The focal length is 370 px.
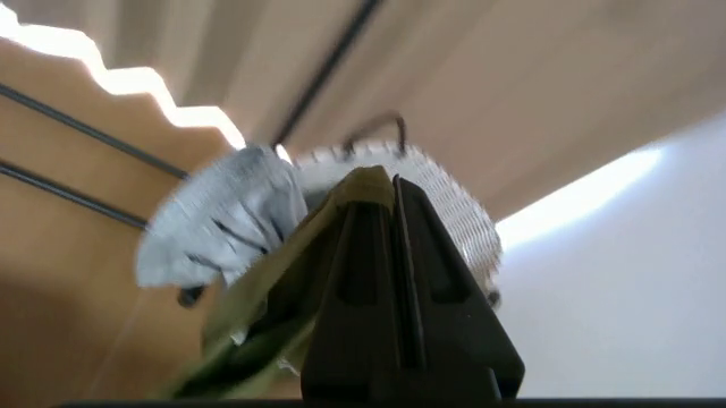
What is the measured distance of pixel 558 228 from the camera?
0.943 metres

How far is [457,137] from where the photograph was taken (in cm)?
100.9

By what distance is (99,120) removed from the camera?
785 millimetres

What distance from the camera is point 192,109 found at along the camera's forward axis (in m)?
0.924

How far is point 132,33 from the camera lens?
2.721ft

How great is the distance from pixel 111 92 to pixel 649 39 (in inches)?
45.55

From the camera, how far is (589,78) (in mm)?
830

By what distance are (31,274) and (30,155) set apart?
0.758ft

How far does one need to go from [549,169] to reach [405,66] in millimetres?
500

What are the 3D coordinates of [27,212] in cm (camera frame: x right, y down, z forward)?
(-60.3, 1.4, 66.2)

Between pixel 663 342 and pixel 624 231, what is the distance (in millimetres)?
237

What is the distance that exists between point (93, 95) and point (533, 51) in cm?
96.2

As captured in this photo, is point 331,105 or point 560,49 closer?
point 560,49

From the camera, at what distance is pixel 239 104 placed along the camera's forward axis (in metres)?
0.970

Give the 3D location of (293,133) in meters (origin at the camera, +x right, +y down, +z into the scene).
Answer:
(-0.191, -0.203, 1.049)

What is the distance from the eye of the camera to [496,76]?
0.850 metres

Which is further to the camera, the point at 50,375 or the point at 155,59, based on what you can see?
the point at 155,59

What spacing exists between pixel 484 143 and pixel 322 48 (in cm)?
50.1

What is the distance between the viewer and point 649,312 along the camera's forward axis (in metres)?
0.721

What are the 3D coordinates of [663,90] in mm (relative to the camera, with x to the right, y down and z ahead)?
(669, -253, 806)
